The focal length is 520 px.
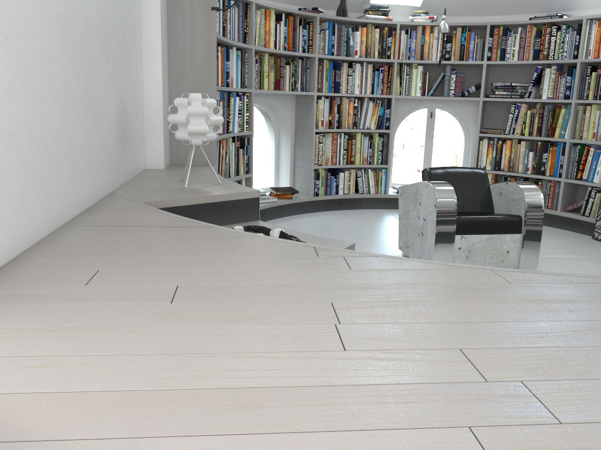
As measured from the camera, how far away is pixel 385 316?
125cm

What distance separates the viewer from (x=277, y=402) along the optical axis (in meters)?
0.88

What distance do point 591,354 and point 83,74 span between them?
2135mm

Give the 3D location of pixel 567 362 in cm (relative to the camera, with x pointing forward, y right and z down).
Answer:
(105, 54, 31)

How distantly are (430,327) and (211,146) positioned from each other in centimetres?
297

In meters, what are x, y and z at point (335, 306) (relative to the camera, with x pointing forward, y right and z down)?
(1.30, 0.09, 0.24)

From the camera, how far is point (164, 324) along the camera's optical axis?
3.82 feet

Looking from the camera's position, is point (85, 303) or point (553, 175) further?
point (553, 175)

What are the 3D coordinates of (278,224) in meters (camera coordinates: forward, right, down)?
(5.10, -0.22, 0.14)

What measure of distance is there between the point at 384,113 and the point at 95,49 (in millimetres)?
3925

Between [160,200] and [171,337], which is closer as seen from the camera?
[171,337]

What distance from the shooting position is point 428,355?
1.06 metres

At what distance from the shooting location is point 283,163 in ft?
19.2

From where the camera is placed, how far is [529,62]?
17.3 ft

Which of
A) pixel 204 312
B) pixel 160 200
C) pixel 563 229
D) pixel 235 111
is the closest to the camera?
pixel 204 312

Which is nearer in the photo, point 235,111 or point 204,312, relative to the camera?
point 204,312

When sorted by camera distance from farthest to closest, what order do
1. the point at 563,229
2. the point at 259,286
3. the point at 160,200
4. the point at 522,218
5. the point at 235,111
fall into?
1. the point at 563,229
2. the point at 235,111
3. the point at 522,218
4. the point at 160,200
5. the point at 259,286

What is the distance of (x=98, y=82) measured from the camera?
2.48 meters

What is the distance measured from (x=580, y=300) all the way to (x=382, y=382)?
0.74 metres

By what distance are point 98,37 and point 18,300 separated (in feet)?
5.27

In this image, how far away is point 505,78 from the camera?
225 inches

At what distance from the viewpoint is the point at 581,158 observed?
16.8 ft

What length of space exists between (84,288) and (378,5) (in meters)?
4.97
